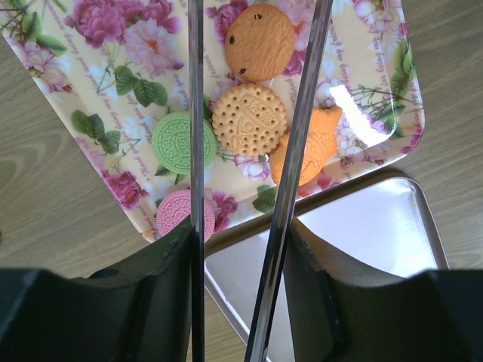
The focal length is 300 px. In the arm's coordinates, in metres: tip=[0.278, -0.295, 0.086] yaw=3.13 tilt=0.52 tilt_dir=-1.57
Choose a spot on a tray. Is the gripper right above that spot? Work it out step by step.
Tray: at (114, 90)
Spot straight below the gripper: (242, 173)
Error right in the image ~ -0.085 m
Error up in the image ~ 0.058 m
Image right, in the arm's axes = (cos(yaw), sin(yaw)) = (cos(3.13), sin(3.13)) = (-1.000, 0.012)
Image up, in the arm's axes = (-sin(yaw), cos(yaw)) = (-0.012, -1.000)
Move = error right * image right + error up * image up = -0.085 * (-1.000, 0.012) + 0.058 * (-0.012, -1.000) = (0.084, -0.059) m
Target = tip + move = (0.278, -0.295) + (0.084, -0.059) = (0.362, -0.354) m
Length of the move = sqrt(0.084**2 + (-0.059)**2) = 0.103 m
Lined up (within 0.02 m)? 0.103 >= 0.02, so no
